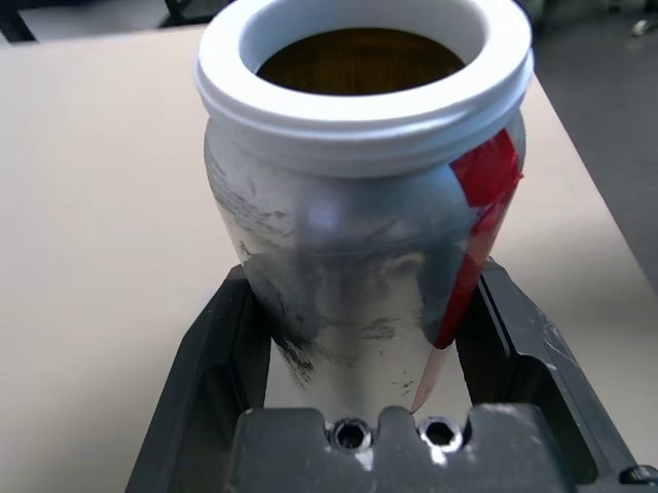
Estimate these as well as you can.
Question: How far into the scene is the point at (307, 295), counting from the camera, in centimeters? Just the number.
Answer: 7.8

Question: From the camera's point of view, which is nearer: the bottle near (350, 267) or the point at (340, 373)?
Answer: bottle near (350, 267)

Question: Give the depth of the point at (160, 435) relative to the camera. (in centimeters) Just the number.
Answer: 7.2

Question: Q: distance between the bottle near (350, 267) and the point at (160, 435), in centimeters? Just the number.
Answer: 4.6

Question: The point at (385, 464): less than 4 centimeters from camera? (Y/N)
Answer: N

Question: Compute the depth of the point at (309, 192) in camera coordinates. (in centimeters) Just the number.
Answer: 6.2

